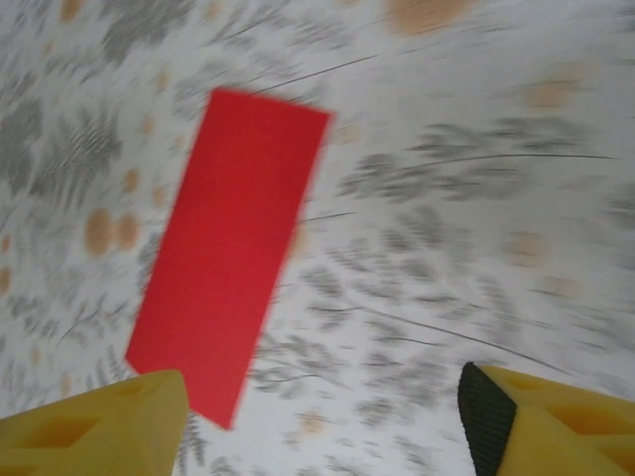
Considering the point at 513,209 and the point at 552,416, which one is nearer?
the point at 552,416

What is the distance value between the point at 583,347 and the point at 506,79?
0.110 metres

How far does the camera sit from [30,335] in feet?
1.179

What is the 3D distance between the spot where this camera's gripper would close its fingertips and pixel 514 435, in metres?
0.041

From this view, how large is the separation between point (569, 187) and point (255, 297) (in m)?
0.161

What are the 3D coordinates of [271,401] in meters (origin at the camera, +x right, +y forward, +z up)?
(-0.027, 0.209, -0.089)

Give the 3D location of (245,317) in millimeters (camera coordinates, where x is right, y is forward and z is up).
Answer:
(-43, 223, -46)

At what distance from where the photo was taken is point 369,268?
0.610 feet

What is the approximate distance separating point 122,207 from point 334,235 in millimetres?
191

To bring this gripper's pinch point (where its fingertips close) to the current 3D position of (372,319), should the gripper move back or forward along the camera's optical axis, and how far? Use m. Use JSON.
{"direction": "forward", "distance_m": 0.090}

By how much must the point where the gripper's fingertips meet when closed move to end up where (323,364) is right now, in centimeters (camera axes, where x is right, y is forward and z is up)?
(0.1, 10.1, -2.8)

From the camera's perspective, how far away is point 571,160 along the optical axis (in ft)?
0.480

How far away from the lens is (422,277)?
172 millimetres

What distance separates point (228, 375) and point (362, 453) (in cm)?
8.9

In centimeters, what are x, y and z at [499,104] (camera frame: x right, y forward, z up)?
(7.5, 16.1, 5.6)

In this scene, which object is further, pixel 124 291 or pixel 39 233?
pixel 39 233

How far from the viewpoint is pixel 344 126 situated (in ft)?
0.655

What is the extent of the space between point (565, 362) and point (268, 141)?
0.179 meters

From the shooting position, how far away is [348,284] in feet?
0.627

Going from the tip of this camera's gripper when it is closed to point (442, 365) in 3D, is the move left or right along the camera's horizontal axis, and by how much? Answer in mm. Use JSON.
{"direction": "right", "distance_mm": 51}

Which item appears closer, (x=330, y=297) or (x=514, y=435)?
(x=514, y=435)

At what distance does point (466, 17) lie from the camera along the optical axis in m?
0.172

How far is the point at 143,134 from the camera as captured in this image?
292 mm

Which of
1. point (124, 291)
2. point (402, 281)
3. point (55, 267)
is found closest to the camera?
point (402, 281)

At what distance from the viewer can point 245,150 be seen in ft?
0.766

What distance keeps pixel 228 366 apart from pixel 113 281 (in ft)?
0.435

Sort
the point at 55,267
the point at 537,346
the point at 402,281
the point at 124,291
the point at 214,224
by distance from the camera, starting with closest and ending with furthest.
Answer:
the point at 537,346 → the point at 402,281 → the point at 214,224 → the point at 124,291 → the point at 55,267
